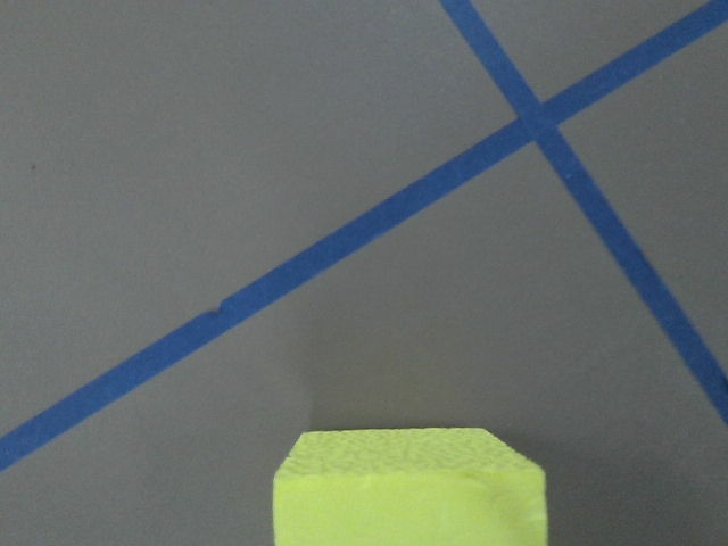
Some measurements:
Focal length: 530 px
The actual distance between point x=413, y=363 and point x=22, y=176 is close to 15.8 centimetres.
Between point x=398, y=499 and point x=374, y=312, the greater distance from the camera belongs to point x=374, y=312.
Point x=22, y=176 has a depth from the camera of 19.3 centimetres.
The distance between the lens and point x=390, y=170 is 19.5 centimetres.
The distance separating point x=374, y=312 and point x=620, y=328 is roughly 8.8 centimetres.
